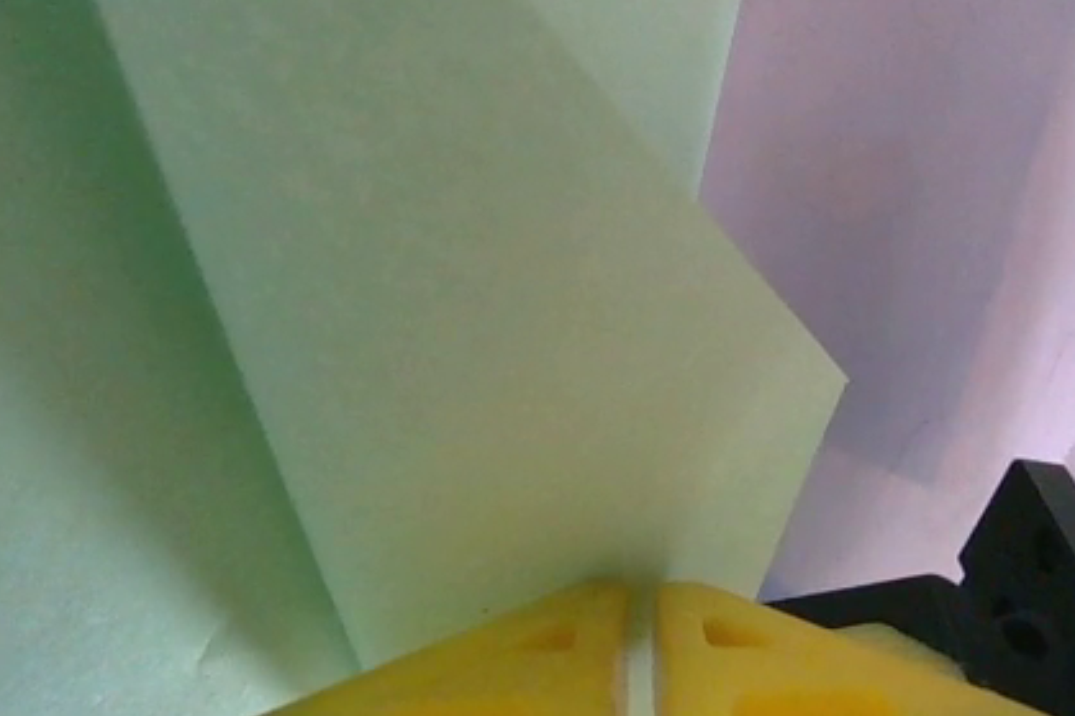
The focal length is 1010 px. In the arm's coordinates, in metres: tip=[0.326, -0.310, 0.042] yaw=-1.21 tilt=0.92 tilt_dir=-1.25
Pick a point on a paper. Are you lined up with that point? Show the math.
Paper: at (445, 288)
Where the gripper would land if it went straight down: (584, 600)
Offset right in the image ≈ -0.007 m
Offset up in the image ≈ 0.035 m
Image right, in the arm's axes = (cos(yaw), sin(yaw)) = (cos(-1.21), sin(-1.21)) = (0.353, -0.936)
Image up, in the arm's axes = (-sin(yaw), cos(yaw)) = (0.936, 0.353)
Move = offset right × image right + offset up × image up = -0.007 × (0.353, -0.936) + 0.035 × (0.936, 0.353) = (0.030, 0.019) m
Target = tip + move = (0.326, -0.310) + (0.030, 0.019) = (0.356, -0.291) m
Length of the move = √(0.030² + 0.019²) = 0.036 m
Lined up (within 0.02 m)? 0.036 ≥ 0.02, so no
